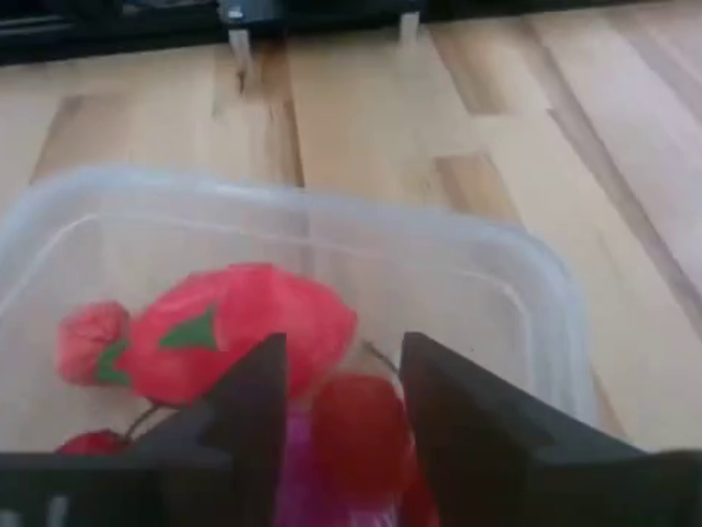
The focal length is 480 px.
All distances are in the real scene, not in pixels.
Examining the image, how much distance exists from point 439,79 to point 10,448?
0.888 ft

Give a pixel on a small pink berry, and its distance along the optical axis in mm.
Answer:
[92,344], 149 mm

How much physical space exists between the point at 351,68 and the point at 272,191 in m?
0.165

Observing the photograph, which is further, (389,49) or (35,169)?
(389,49)

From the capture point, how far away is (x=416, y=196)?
223 mm

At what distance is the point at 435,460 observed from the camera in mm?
89

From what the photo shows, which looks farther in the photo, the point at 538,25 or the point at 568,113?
the point at 538,25

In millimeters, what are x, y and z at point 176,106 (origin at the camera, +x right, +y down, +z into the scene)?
(-101, -90, 264)

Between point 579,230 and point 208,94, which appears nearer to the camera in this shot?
point 579,230

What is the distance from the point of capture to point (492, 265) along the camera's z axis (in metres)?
0.142

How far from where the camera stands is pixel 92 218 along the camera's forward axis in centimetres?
16.3

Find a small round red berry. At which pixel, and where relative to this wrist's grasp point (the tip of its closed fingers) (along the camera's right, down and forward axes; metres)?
(354,417), offset (0.001, 0.016, -0.001)

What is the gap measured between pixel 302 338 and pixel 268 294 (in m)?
0.016

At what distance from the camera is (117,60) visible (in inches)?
11.53

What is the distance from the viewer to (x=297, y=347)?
0.392ft

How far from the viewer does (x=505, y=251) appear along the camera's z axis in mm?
140

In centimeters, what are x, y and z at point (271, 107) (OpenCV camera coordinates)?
(-4.5, -8.7, 26.4)

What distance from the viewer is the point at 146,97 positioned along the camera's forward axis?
0.269 m

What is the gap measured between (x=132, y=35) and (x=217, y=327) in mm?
260
